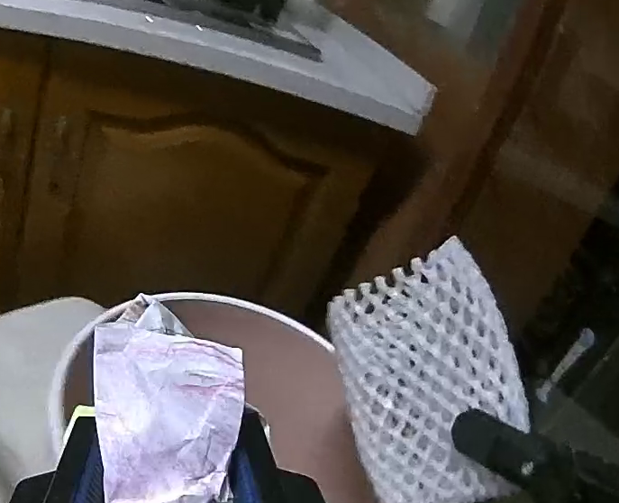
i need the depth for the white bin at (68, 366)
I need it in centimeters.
26.3 centimeters.
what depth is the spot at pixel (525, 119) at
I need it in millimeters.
632 millimeters.
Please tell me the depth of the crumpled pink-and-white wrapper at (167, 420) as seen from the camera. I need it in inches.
4.3 inches.
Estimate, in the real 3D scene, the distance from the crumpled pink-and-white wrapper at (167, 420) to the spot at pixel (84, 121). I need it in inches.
24.2 inches.
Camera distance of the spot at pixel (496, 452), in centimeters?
19.4 centimeters.
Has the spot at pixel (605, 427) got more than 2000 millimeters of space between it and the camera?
No.
